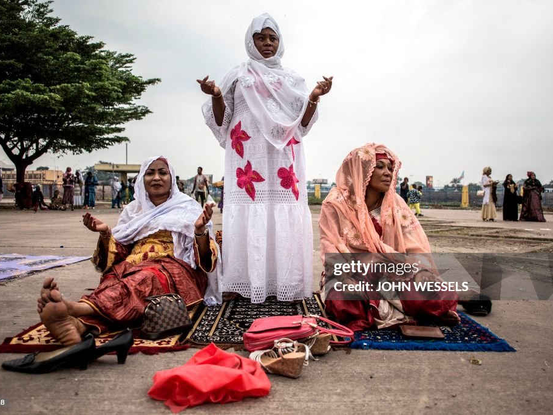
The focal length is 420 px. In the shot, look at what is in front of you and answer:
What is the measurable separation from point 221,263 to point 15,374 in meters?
1.75

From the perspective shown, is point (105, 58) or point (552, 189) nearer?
point (105, 58)

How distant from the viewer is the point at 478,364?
228cm

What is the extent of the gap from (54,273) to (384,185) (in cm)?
366

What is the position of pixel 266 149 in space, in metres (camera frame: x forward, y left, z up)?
(3.66, 0.09, 0.50)

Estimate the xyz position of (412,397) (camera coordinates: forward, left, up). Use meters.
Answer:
(1.92, -0.61, -0.85)

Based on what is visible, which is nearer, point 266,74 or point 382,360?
point 382,360

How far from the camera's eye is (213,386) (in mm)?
1798

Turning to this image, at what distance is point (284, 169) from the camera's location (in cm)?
364

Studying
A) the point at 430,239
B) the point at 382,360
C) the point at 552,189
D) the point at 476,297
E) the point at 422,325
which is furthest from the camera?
the point at 552,189

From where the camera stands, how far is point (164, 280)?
2.95 metres

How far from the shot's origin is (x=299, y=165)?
3818 millimetres

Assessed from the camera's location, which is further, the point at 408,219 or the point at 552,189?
the point at 552,189

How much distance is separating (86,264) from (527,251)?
21.2ft

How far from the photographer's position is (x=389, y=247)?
3177 mm

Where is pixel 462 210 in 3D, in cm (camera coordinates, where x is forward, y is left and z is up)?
(2575, -1122, -18)

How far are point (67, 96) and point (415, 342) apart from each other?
18466 millimetres

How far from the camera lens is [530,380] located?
2.10 metres

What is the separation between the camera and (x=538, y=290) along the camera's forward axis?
13.7 ft

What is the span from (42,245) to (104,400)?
5992mm

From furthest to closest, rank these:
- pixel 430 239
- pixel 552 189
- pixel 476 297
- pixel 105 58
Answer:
pixel 552 189, pixel 105 58, pixel 430 239, pixel 476 297

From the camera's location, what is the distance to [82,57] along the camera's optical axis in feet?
69.0

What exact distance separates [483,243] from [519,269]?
9.26 ft
